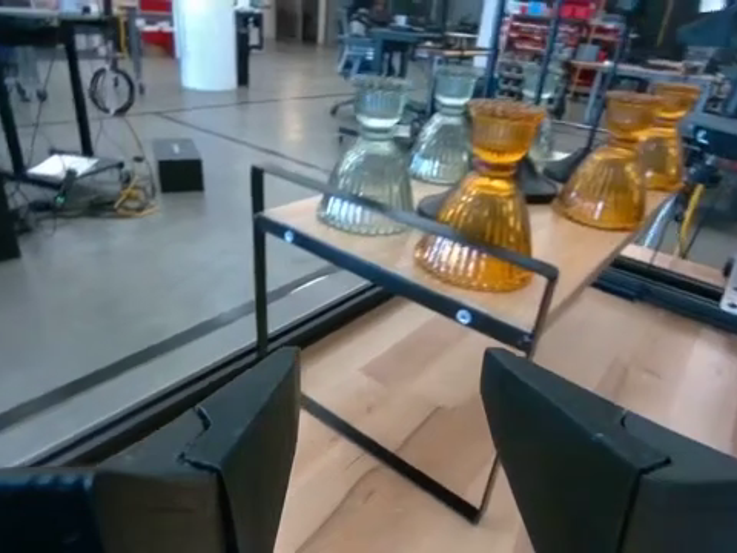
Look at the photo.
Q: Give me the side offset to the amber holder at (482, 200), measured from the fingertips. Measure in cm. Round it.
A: 6 cm to the right
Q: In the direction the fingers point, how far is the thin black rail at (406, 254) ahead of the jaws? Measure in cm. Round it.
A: 20 cm
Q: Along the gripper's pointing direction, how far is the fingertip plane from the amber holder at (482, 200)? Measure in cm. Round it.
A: 18 cm
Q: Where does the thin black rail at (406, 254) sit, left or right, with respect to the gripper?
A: right
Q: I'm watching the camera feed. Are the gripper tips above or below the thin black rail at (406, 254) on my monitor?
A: below
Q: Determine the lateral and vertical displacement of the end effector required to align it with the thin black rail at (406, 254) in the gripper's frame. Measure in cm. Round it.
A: 2 cm to the right, 3 cm down
